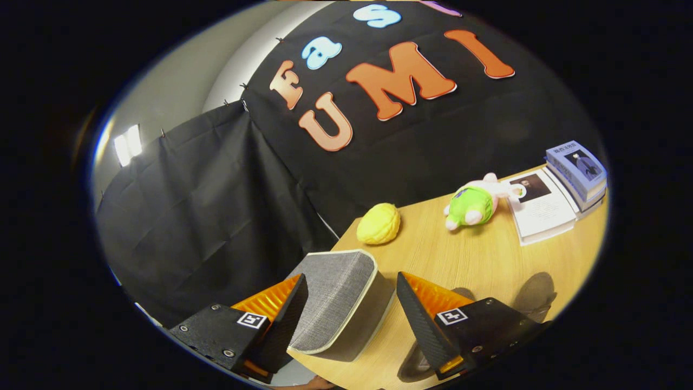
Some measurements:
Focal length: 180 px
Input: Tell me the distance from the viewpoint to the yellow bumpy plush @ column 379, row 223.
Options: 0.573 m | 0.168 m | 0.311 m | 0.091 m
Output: 0.573 m
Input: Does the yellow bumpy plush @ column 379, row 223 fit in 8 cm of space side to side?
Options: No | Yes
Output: No
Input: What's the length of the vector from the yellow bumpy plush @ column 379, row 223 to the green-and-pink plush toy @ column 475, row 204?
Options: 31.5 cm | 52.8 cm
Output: 31.5 cm
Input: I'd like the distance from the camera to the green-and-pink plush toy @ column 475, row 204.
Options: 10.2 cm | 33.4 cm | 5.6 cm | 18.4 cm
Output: 33.4 cm
